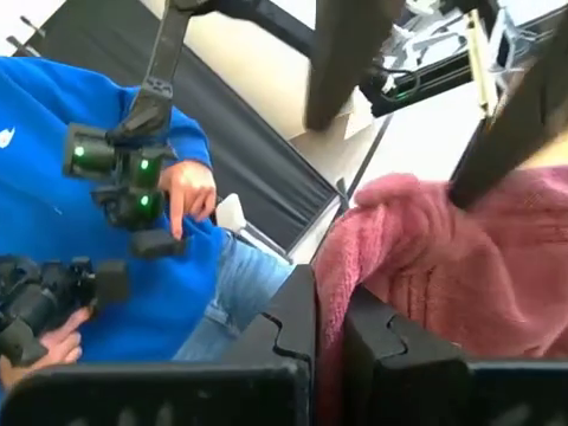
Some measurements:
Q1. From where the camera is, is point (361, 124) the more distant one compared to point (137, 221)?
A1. yes

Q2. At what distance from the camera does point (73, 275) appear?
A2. about 0.540 m

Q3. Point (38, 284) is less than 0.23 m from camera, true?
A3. no

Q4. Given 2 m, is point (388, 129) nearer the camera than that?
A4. no

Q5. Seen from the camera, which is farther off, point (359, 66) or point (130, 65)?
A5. point (130, 65)

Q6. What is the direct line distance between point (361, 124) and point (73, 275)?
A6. about 2.724 m

